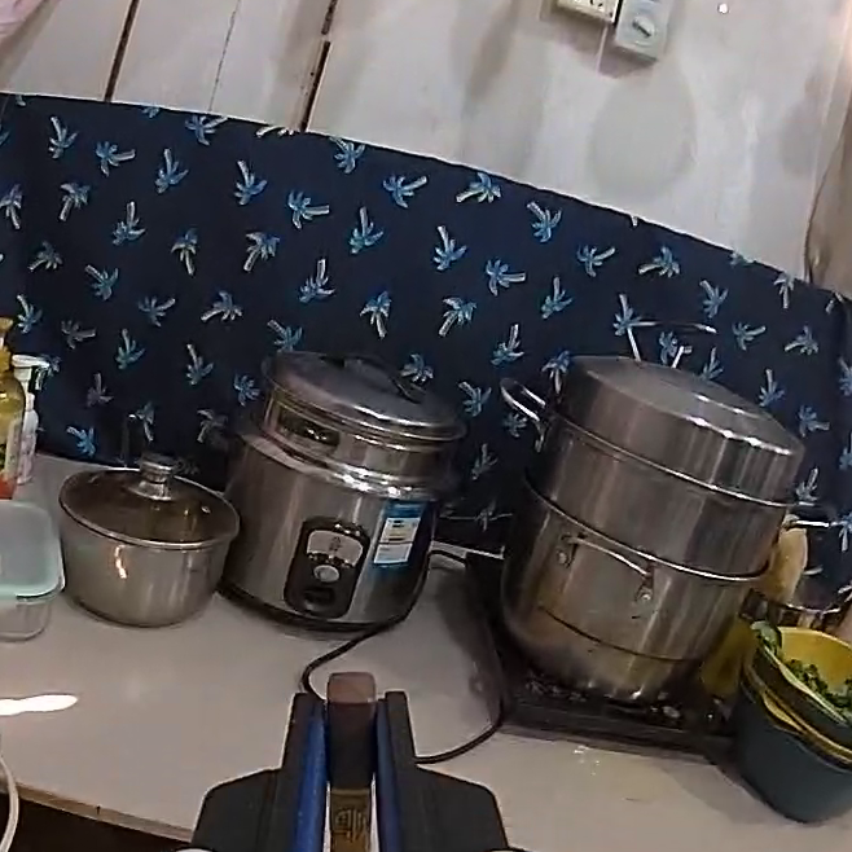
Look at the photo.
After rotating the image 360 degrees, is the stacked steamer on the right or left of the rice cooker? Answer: right
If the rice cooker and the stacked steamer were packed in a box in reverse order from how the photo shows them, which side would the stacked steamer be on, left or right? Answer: left
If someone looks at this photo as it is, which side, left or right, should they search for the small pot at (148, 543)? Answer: left
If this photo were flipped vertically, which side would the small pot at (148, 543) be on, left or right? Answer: left
